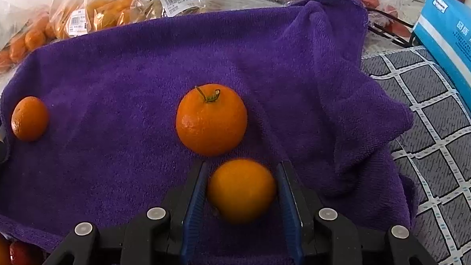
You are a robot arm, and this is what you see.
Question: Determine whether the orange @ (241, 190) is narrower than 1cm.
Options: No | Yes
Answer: No

